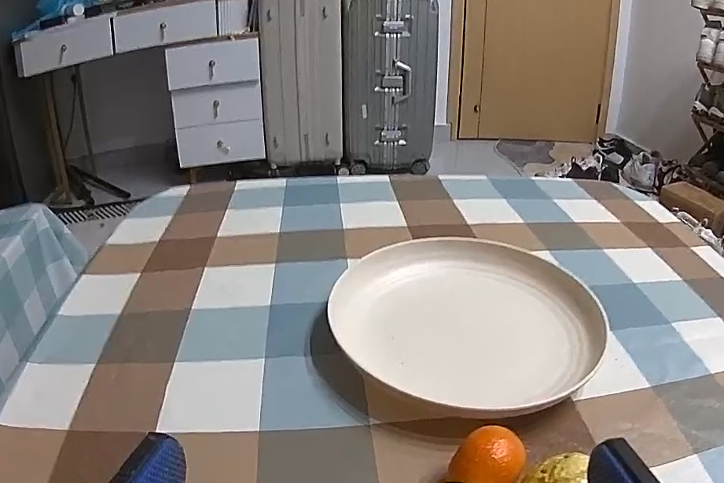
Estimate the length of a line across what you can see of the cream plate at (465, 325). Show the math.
True span ≈ 19.8 cm
Edge pixels: (330, 295), (603, 354)
Apparent span = sqrt((603 - 330)^2 + (354 - 295)^2) = 279 px
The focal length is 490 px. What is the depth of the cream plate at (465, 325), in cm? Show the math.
Distance = focal length * true span / apparent span = 490 * 19.8 / 279 = 34.8 cm
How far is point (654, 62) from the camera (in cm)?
202.2
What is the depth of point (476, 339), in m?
0.341
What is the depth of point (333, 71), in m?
1.630
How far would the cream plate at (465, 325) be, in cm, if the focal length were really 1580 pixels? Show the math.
Distance = focal length * true span / apparent span = 1580 * 19.8 / 279 = 112.1 cm
